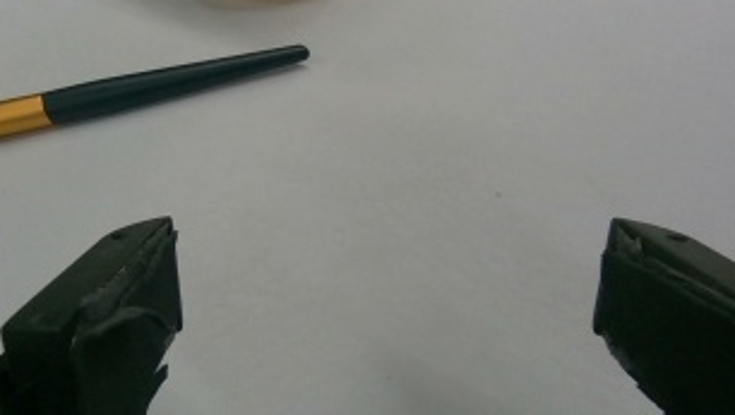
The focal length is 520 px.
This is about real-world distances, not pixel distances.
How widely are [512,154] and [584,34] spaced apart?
74mm

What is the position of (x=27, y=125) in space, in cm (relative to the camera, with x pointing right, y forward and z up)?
(-13.1, 19.3, 3.1)

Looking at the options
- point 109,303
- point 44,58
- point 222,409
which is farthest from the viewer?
point 44,58

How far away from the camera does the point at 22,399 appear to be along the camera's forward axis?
6.1 centimetres

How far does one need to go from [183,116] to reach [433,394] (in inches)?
5.44

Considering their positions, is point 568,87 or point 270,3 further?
point 270,3

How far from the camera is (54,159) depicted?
0.191m

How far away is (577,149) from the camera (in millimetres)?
191

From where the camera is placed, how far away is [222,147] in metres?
0.193

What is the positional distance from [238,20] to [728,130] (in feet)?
0.654

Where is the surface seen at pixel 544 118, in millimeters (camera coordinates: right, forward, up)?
(65, 199, 33)

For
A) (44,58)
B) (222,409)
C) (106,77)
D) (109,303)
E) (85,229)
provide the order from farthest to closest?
(44,58) > (106,77) > (85,229) > (222,409) > (109,303)

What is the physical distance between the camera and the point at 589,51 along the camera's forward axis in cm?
21.9

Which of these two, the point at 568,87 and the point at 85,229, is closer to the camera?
the point at 85,229

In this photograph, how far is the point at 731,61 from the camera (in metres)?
0.215

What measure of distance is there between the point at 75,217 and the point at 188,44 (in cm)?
9.2

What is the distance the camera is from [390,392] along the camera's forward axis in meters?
0.146

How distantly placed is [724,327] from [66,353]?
0.271 feet

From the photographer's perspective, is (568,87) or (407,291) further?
(568,87)

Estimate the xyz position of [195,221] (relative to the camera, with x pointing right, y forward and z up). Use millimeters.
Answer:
(-59, 176, -5)

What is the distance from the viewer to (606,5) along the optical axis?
23.4 centimetres

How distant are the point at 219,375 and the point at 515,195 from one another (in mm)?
112

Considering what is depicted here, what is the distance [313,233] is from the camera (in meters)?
0.173
